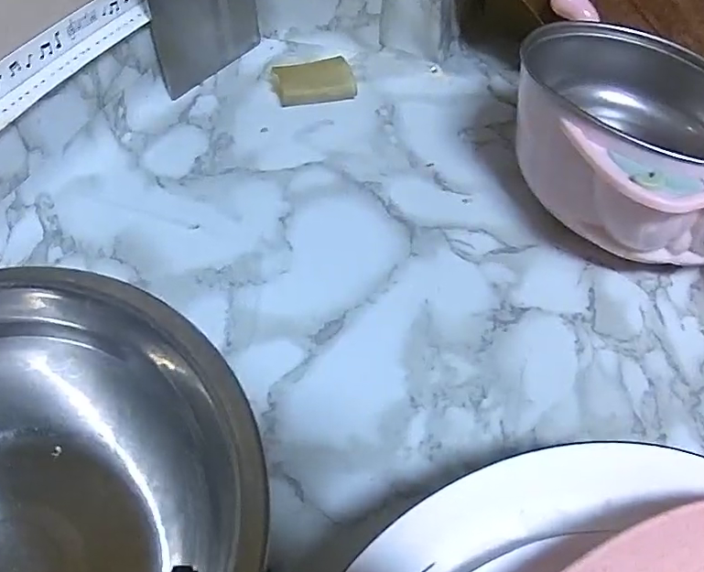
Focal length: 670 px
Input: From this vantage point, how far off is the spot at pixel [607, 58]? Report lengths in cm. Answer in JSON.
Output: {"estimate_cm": 32.6}
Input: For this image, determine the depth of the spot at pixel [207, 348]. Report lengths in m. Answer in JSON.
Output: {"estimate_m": 0.177}
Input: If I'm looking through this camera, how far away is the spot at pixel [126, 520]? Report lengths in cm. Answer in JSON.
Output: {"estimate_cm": 17.6}
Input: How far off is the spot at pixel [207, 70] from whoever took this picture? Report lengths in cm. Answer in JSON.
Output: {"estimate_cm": 41.7}
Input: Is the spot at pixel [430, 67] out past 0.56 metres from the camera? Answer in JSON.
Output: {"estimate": false}
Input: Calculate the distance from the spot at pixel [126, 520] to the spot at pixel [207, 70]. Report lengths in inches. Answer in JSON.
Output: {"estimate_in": 12.5}
